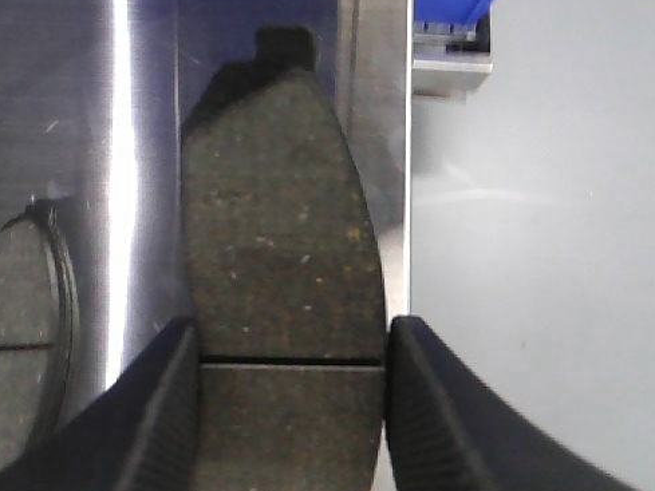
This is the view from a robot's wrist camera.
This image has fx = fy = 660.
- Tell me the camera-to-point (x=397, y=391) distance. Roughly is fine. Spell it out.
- Eleven centimetres
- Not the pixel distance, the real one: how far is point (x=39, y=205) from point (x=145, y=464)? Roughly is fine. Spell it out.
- Twenty-one centimetres
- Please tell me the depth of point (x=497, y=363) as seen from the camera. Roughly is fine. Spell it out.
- One hundred six centimetres
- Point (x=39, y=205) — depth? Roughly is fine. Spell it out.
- Twenty-six centimetres
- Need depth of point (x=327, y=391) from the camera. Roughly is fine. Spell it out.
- Twelve centimetres
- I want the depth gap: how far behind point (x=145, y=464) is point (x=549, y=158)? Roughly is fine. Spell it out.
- One hundred ten centimetres
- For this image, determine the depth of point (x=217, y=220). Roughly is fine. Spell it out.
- Twelve centimetres
